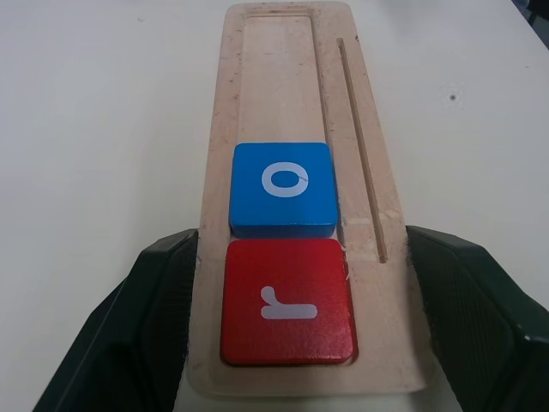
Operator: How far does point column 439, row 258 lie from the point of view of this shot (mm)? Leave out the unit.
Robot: 81
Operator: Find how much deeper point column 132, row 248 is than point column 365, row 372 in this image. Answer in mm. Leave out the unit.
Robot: 22
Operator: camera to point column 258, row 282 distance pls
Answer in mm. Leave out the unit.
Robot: 87
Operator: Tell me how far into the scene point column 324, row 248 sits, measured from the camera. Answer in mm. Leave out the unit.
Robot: 94
